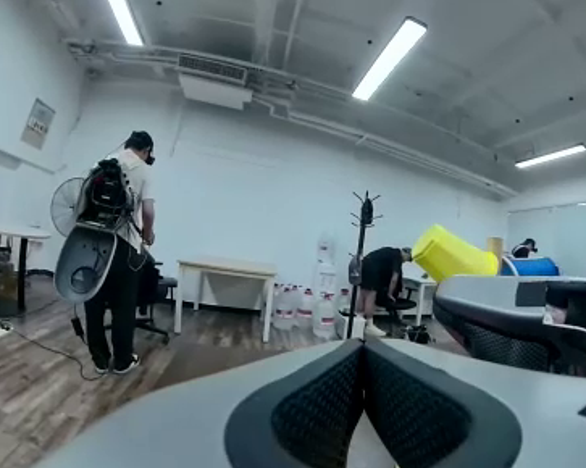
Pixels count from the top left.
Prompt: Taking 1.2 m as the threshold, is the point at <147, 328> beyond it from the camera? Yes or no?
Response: yes

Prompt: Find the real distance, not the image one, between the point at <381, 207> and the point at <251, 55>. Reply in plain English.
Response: Roughly 2.93 m in a straight line.

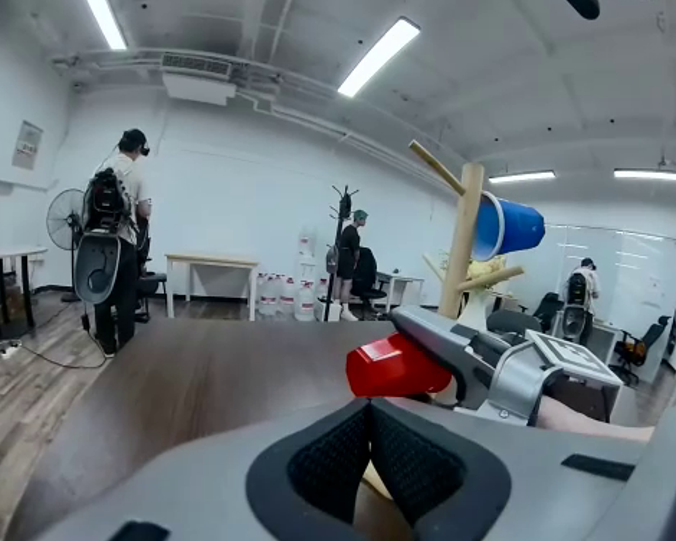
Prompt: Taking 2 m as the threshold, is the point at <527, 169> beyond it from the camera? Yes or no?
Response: yes

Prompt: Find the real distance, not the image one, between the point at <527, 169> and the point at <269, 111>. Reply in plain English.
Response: Roughly 4.98 m in a straight line.

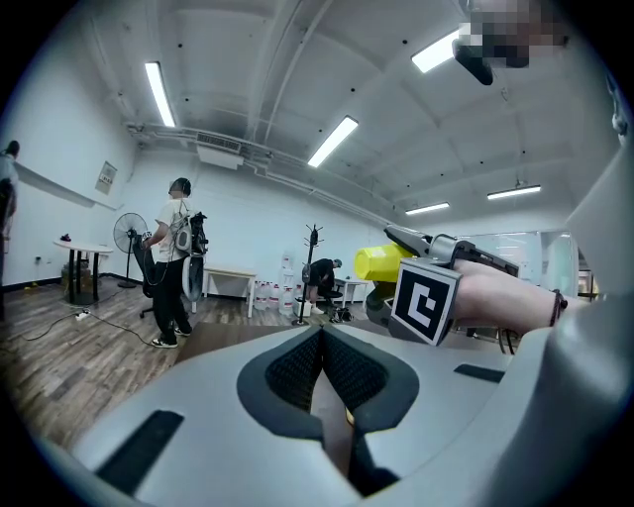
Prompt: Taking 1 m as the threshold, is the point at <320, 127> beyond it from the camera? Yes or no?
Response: yes

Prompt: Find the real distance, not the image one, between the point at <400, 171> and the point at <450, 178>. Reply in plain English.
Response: Roughly 1.31 m in a straight line.

